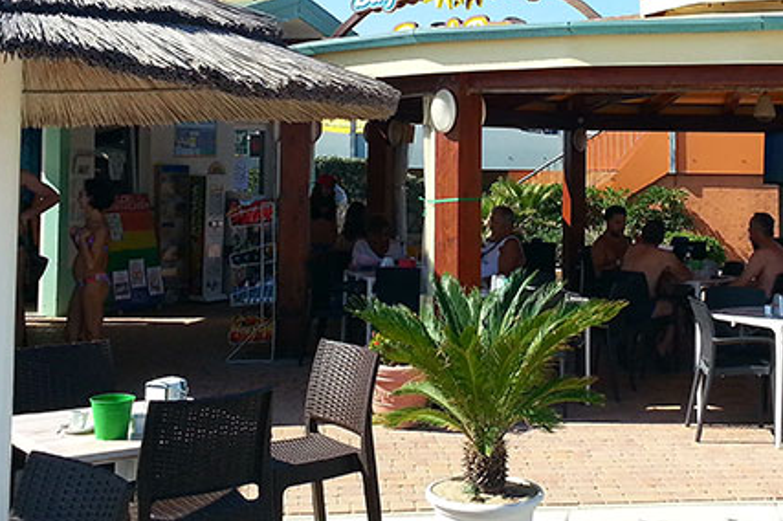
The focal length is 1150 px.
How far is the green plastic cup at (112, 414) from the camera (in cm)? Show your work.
Endpoints: (112, 392), (112, 441)
Actual span: about 17.6 cm
Span in pixels = 441 - 392 = 49 px
Distance from the camera = focal length * actual span / span in pixels = 1150 * 17.6 / 49 = 413.1 cm
